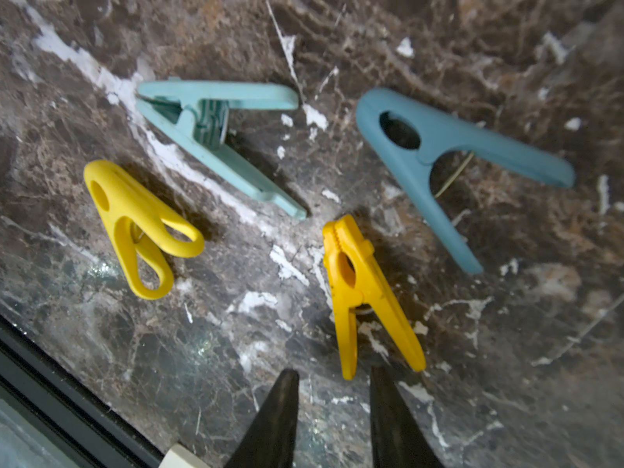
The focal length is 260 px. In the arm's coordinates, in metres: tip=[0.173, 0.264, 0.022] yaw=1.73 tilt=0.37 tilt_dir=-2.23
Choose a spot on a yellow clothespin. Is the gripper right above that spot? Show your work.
Yellow clothespin: pixel (364, 299)
Where the gripper would land: (337, 373)
Offset right in the picture ≈ 0.010 m
Offset up in the picture ≈ 0.031 m
Picture right, in the arm's axes = (cos(yaw), sin(yaw)) = (cos(1.73), sin(1.73)) = (-0.159, 0.987)
Picture up, in the arm's axes = (-sin(yaw), cos(yaw)) = (-0.987, -0.159)
Move = offset right × picture right + offset up × picture up = 0.010 × (-0.159, 0.987) + 0.031 × (-0.987, -0.159) = (-0.032, 0.005) m
Target = tip + move = (0.173, 0.264) + (-0.032, 0.005) = (0.141, 0.269) m
Length of the move = √((-0.032)² + 0.005²) = 0.032 m
Lined up (within 0.02 m)? 0.032 ≥ 0.02, so no
